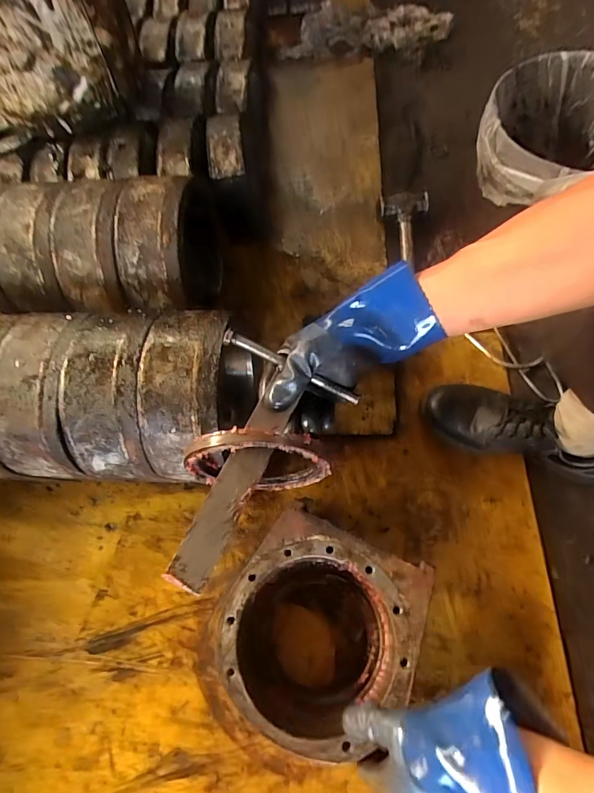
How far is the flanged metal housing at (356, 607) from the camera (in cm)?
53.4
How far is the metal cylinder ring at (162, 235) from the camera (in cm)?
66.8
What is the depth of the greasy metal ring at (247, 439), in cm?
46.0
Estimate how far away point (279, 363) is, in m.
0.44
